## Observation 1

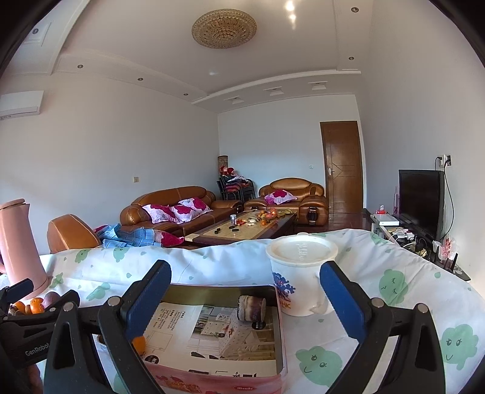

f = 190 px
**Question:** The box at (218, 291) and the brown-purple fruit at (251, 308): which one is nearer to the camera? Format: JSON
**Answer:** {"result": "brown-purple fruit"}

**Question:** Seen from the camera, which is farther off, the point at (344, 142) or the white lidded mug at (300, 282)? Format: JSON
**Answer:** {"result": "point at (344, 142)"}

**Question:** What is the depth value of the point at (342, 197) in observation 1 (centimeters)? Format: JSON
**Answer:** {"result_cm": 381}

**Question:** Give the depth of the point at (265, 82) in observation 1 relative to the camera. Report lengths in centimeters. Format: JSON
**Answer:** {"result_cm": 301}

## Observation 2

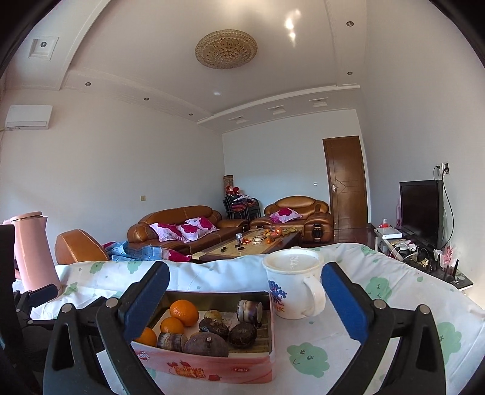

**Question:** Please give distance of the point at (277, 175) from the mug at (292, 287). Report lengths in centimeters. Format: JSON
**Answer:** {"result_cm": 428}

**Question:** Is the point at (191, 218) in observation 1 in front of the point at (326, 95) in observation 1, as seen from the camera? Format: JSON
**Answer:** {"result": true}

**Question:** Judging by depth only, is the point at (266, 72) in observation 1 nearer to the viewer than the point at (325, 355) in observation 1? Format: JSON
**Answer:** {"result": false}

